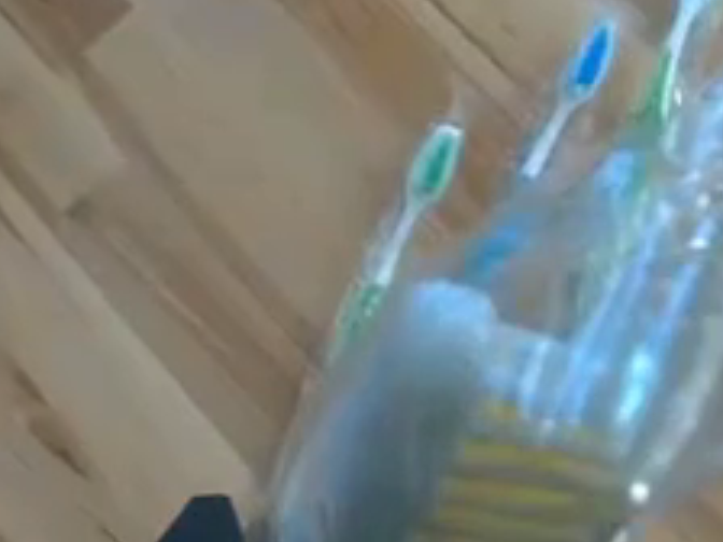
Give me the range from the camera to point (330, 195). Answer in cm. Estimated at 41.6cm.
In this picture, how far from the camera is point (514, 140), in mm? Estimated at 421mm.
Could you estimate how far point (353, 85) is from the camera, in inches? It's 16.8in away.
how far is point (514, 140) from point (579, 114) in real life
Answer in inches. That's roughly 1.0in.
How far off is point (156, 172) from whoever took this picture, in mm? Around 418mm.
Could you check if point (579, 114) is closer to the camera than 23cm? no
